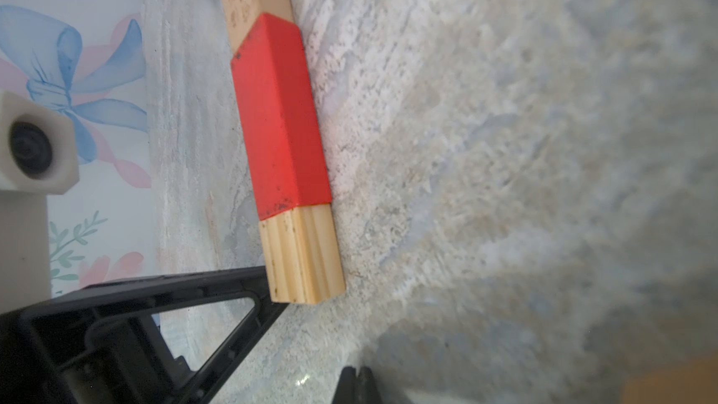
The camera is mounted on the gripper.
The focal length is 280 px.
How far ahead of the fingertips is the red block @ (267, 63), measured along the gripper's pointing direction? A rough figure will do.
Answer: 4 centimeters
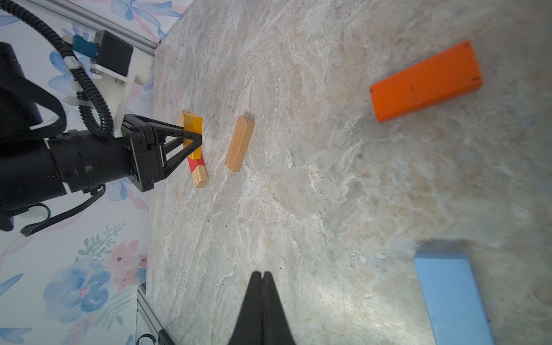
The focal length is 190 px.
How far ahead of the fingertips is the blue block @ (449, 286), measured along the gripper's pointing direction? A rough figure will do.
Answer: 2 centimeters
